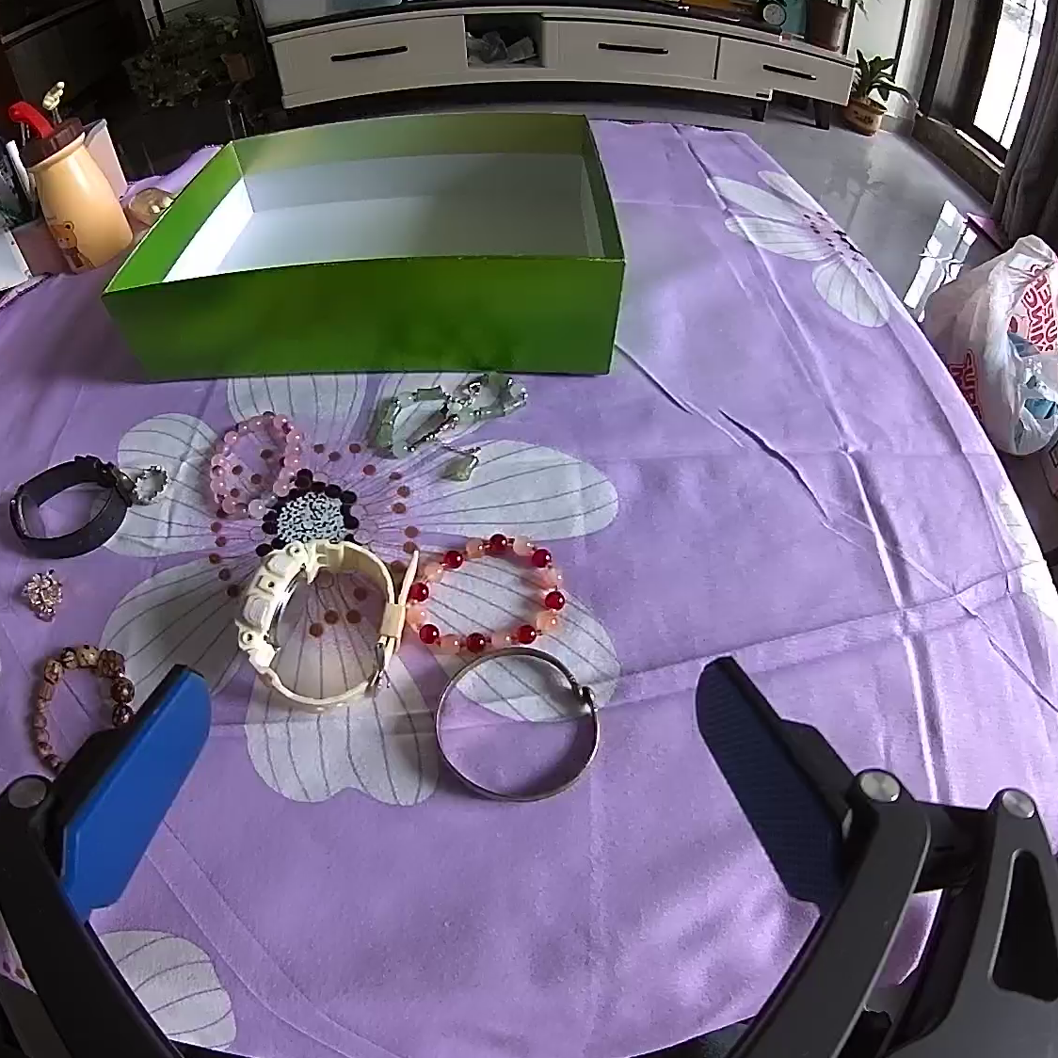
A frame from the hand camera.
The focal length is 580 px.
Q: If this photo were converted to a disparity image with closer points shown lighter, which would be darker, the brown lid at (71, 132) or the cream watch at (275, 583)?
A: The brown lid.
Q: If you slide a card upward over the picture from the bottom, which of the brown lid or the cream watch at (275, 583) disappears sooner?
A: The cream watch.
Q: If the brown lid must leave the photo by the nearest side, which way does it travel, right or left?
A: Left.
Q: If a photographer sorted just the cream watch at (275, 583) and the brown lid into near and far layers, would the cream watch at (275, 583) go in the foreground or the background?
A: The foreground.
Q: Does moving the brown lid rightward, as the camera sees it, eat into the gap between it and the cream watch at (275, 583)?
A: Yes.
